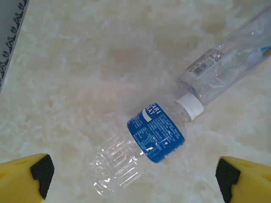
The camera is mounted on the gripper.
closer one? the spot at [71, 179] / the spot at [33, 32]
the spot at [71, 179]
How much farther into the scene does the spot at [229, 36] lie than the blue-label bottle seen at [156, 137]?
66 millimetres
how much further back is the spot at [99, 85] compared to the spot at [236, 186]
196 millimetres
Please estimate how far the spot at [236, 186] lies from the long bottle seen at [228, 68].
173 millimetres
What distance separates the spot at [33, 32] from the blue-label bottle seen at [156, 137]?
307 millimetres
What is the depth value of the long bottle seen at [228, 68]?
210 millimetres
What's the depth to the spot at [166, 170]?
233 millimetres
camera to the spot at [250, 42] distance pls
240 millimetres
